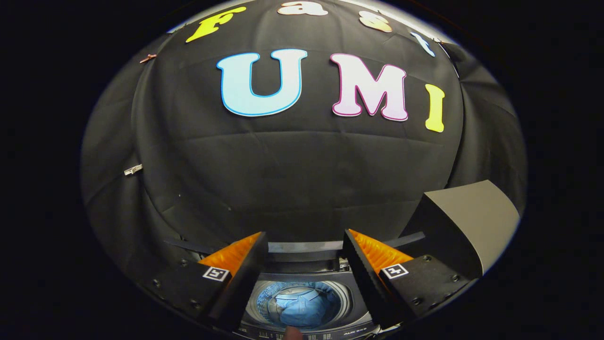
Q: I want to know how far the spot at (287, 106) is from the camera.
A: 47.6 centimetres.
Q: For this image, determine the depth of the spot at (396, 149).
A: 58.9 centimetres.
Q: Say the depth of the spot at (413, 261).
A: 6.5 centimetres.
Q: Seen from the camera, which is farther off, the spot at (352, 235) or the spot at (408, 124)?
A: The spot at (408, 124).
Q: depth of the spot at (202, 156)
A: 49.8 centimetres.
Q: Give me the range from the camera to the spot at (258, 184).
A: 58.6 centimetres.
